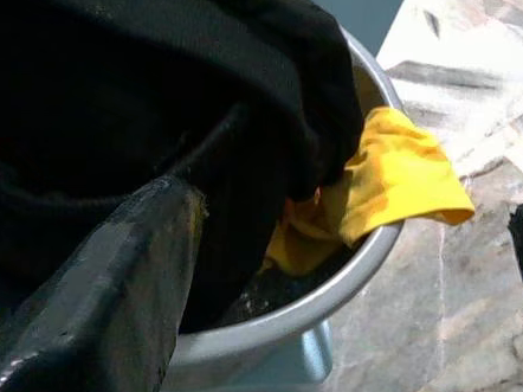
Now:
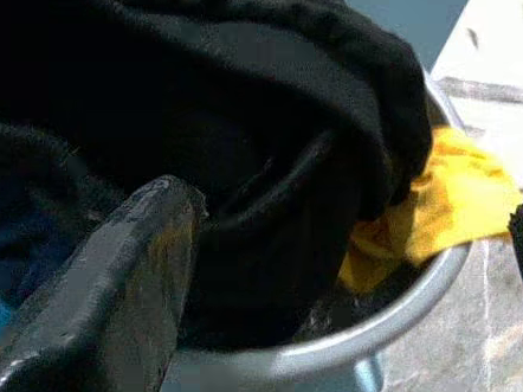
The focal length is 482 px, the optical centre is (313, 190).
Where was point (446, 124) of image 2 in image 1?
[386, 105]
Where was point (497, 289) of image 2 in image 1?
[452, 271]
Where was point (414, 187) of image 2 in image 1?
[348, 167]
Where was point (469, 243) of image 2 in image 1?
[401, 221]
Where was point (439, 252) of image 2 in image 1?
[372, 231]
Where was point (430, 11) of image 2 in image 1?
out of view
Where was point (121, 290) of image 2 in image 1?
on the gripper
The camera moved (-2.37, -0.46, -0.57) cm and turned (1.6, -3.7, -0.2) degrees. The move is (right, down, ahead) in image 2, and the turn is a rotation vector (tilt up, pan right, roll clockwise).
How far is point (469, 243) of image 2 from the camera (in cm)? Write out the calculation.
Same point in image 1: (401, 221)
Lens distortion: small
Without the rotation = (401, 221) rotated by (-1.6, 3.7, 0.2) degrees = (434, 235)
Parallax in x = 434 - 469 = -35 px
Pixels from centre = 434 - 313 = 121 px
Depth = (focal length * move right - pixels from centre * move ahead) / parallax = (482 * (-2.37) - 121 * (-0.57)) / (-35) = (-1142.34 - (-68.97)) / (-35) = -1073.37 / (-35) = 30.7 cm
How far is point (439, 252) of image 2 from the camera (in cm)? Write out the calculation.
Same point in image 1: (372, 231)
Lens distortion: small
Without the rotation = (372, 231) rotated by (-1.6, 3.7, 0.2) degrees = (404, 245)
Parallax in x = 404 - 439 = -35 px
Pixels from centre = 404 - 313 = 91 px
Depth = (focal length * move right - pixels from centre * move ahead) / parallax = (482 * (-2.37) - 91 * (-0.57)) / (-35) = (-1142.34 - (-51.87)) / (-35) = -1090.47 / (-35) = 31.2 cm
